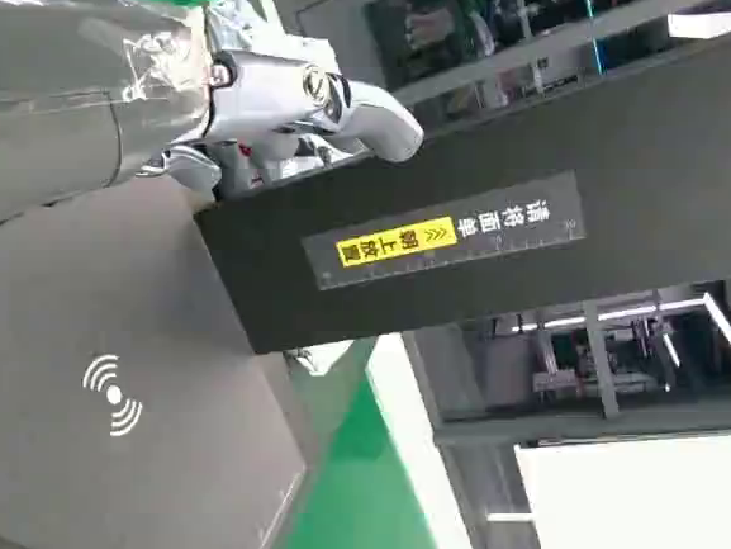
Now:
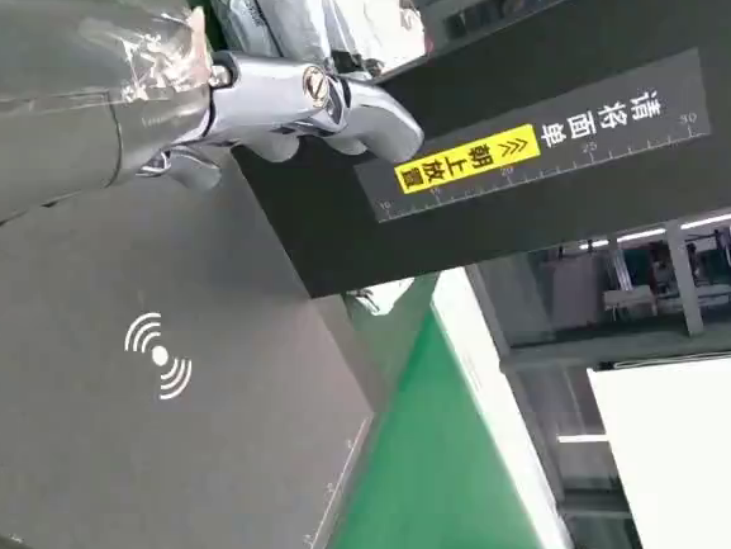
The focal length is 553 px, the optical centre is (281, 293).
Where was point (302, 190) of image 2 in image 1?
[253, 256]
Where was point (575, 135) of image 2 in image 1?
[484, 229]
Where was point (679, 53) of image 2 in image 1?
[562, 173]
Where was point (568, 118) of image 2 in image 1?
[479, 215]
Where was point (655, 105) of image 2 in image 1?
[545, 211]
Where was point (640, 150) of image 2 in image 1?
[534, 246]
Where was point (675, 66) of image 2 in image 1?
[558, 182]
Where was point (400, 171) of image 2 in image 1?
[341, 247]
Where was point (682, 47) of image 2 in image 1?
[563, 169]
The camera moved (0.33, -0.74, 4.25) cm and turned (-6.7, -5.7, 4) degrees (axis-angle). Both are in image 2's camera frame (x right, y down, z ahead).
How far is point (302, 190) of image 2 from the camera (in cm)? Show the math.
In image 1: (253, 256)
Lens distortion: small
Corrected for the turn = (253, 256) rotated by (6.7, 5.7, -4) degrees = (303, 190)
Disparity in x = 303 - 302 = 1 px, too small to triangulate
Estimated depth: about 40.8 cm
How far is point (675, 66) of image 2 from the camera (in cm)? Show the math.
In image 1: (558, 182)
Lens distortion: small
Corrected for the turn = (558, 182) rotated by (6.7, 5.7, -4) degrees = (630, 81)
Disparity in x = 630 - 675 = -45 px
Pixels from centre = 630 - 281 = 349 px
Depth = (focal length * move right - pixels from centre * move ahead) / disparity = (553 * 0.33 - 349 * 4.25) / (-45) = (182.49 - 1483.25) / (-45) = -1300.76 / (-45) = 28.9 cm
